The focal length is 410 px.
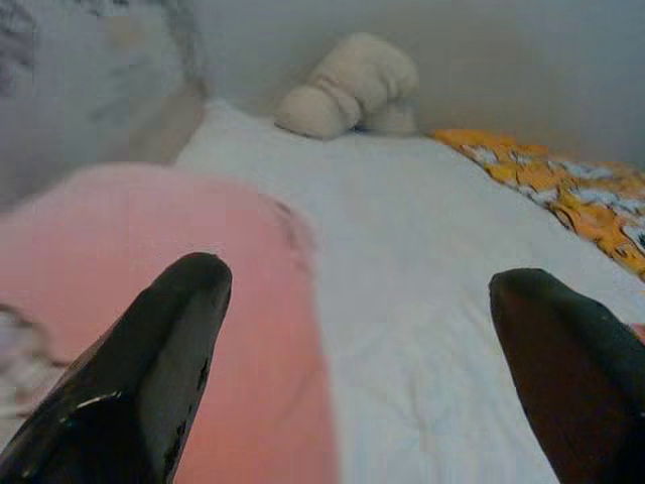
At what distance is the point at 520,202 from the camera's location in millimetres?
884

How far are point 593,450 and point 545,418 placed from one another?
0.014m

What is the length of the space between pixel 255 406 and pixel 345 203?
0.553 m

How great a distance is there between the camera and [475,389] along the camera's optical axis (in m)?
0.377

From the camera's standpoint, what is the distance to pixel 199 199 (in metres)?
0.308

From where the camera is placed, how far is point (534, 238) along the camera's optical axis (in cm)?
73.3

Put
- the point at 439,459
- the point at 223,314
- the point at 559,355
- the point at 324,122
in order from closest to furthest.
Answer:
the point at 559,355, the point at 223,314, the point at 439,459, the point at 324,122

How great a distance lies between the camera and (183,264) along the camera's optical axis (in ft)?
0.305

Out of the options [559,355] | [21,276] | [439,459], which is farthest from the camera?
[439,459]

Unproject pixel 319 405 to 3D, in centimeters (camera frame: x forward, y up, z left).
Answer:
(22.5, -9.0, 0.5)

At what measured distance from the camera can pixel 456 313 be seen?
1.590ft

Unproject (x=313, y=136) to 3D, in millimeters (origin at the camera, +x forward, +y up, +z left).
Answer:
(1038, 272, 39)

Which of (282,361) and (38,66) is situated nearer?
(282,361)

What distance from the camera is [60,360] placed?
16.6 cm

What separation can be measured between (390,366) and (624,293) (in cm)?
45.5

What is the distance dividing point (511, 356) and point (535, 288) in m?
0.019

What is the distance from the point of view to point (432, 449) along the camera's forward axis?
1.022 feet

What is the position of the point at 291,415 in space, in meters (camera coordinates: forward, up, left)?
(0.201, -0.086, 0.019)

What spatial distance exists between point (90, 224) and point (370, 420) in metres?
0.245

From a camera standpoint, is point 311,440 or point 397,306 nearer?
point 311,440

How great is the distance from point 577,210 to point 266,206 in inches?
32.21

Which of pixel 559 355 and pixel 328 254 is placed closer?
pixel 559 355

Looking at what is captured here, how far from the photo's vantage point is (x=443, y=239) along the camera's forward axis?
0.667 meters
